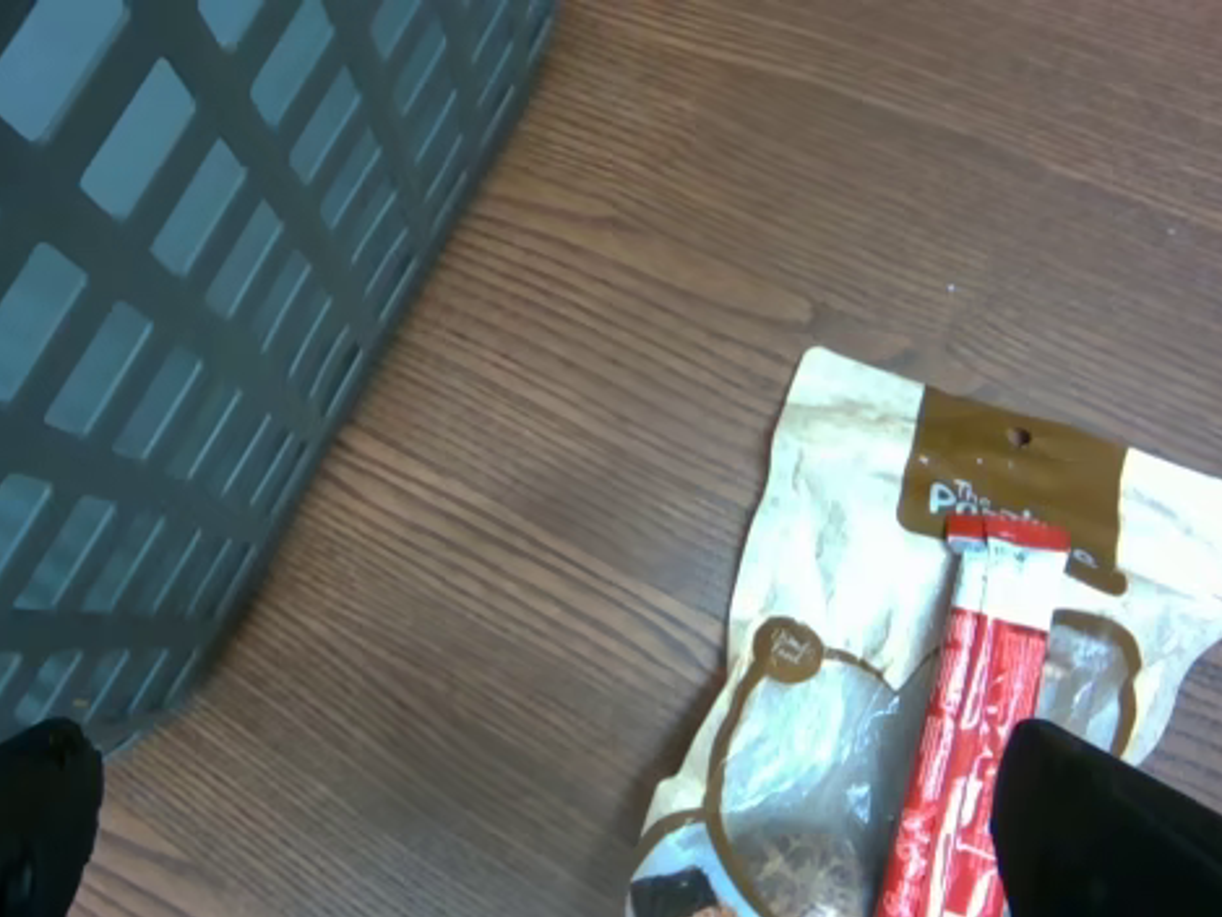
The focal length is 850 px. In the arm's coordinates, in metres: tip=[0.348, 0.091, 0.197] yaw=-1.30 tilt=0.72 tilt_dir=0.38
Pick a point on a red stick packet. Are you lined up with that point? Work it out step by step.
Red stick packet: at (941, 889)
Spot straight below the gripper: (584, 719)
Gap right in the image: about 0.100 m
Gap up in the image: about -0.043 m
Image right, in the arm's axes = (cos(yaw), sin(yaw)) = (cos(-1.30), sin(-1.30)) = (0.267, -0.964)
Image up, in the arm's axes = (-sin(yaw), cos(yaw)) = (0.964, 0.267)
Move = gap right * image right + gap up * image up = 0.100 * (0.267, -0.964) + (-0.043) * (0.964, 0.267) = (-0.015, -0.108) m
New position = tip + move = (0.348, 0.091) + (-0.015, -0.108) = (0.333, -0.017) m
Distance to move = sqrt((-0.015)^2 + (-0.108)^2) = 0.109 m
Lined up (within 0.02 m)? 0.109 >= 0.02, so no
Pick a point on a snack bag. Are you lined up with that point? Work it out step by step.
Snack bag: at (897, 454)
Spot straight below the gripper: (584, 719)
Gap right in the image: about 0.109 m
Gap up in the image: about 0.090 m
Image right, in the arm's axes = (cos(yaw), sin(yaw)) = (cos(-1.30), sin(-1.30)) = (0.267, -0.964)
Image up, in the arm's axes = (-sin(yaw), cos(yaw)) = (0.964, 0.267)
Move = gap right * image right + gap up * image up = 0.109 * (0.267, -0.964) + 0.090 * (0.964, 0.267) = (0.116, -0.081) m
New position = tip + move = (0.348, 0.091) + (0.116, -0.081) = (0.464, 0.010) m
Distance to move = sqrt(0.116^2 + (-0.081)^2) = 0.141 m
Lined up (within 0.02 m)? 0.141 >= 0.02, so no
